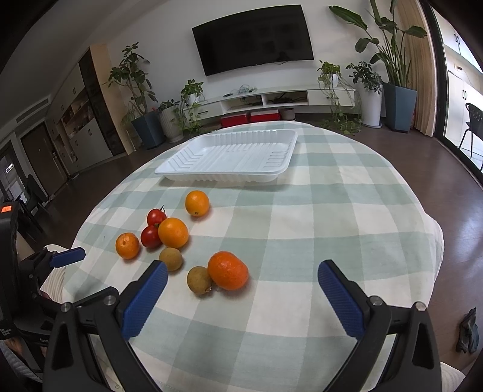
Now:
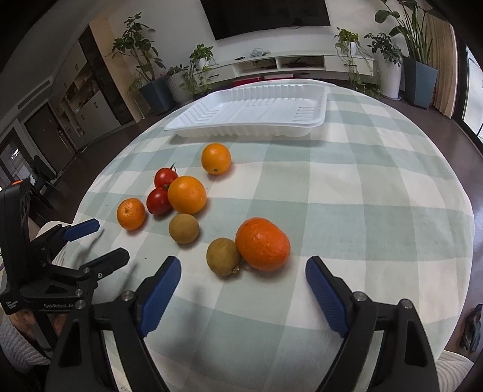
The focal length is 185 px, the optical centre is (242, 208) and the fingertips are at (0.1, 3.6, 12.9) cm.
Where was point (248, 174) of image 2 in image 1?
[222, 217]
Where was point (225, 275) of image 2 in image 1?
[201, 293]
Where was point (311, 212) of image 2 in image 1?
[268, 247]
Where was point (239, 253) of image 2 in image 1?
[210, 277]
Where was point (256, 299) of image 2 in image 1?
[224, 312]
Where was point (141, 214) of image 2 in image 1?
[136, 246]
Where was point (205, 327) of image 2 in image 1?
[184, 334]
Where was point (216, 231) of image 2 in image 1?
[195, 262]
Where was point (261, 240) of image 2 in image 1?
[223, 266]
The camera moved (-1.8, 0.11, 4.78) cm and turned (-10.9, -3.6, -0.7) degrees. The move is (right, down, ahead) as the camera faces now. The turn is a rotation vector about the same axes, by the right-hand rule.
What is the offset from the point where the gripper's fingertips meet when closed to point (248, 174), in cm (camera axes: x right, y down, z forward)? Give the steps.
Match in image 1: (222, 217)
Lens distortion: small
Without the rotation = (222, 217) rotated by (10.9, 3.6, 0.7) degrees = (234, 181)
Parallax in x = 234 − 248 = -14 px
Pixels from centre = 234 − 242 = -8 px
Depth = (focal length × move right − pixels from centre × move ahead) / parallax = (185 × (-1.8) − (-8) × 4.78) / (-14) = (-333 − (-38.24)) / (-14) = -294.76 / (-14) = 21.1 cm
Right of the camera = (x − centre x) × depth / focal length = (248 − 242) × 21.1 / 185 = 0.7 cm
Down from the camera = (y − centre y) × depth / focal length = (174 − 208) × 21.1 / 185 = -3.9 cm
Offset = (right, down, depth) − fingertips = (0.7, -3.9, 21.1) − (0.1, 3.6, 12.9) = (0.6, -7.5, 8.2) cm
Would closing now pinch that exact spot? no
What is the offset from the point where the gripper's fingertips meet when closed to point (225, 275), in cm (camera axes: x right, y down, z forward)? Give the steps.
Match in image 1: (201, 293)
Lens distortion: too large to triangulate
Depth by eye ≈ 12.5 cm
Right of the camera ≈ -1.2 cm
Down from the camera ≈ 4.7 cm
Offset = (right, down, depth) − fingertips = (-1.2, 4.7, 12.5) − (0.1, 3.6, 12.9) = (-1.3, 1.1, -0.4) cm
Would closing now pinch that exact spot? yes
